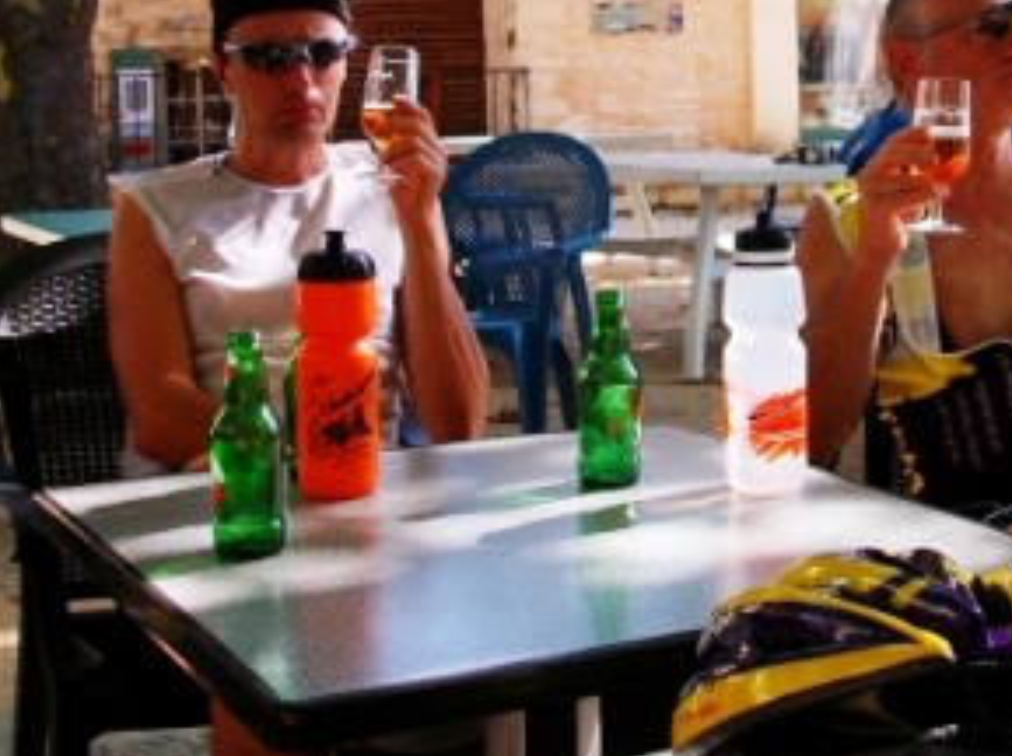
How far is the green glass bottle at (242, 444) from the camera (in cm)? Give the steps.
Edges: (239, 330), (252, 559)
True size ≈ 25.4 cm
Apparent size = √((252 − 239)² + (559 − 330)²) = 229 px
Focal length ≈ 1990 px
Depth = focal length × true size / apparent size = 1990 × 25.4 / 229 = 220.7 cm
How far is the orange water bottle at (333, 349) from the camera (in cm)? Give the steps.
Edges: (335, 230), (333, 500)
True size ≈ 32.5 cm
Apparent size = √((335 − 333)² + (500 − 230)²) = 270 px
Depth = focal length × true size / apparent size = 1990 × 32.5 / 270 = 239.5 cm
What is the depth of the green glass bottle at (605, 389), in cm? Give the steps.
Edges: (609, 288), (609, 490)
True size ≈ 25.6 cm
Apparent size = 490 − 288 = 202 px
Depth = focal length × true size / apparent size = 1990 × 25.6 / 202 = 252.2 cm
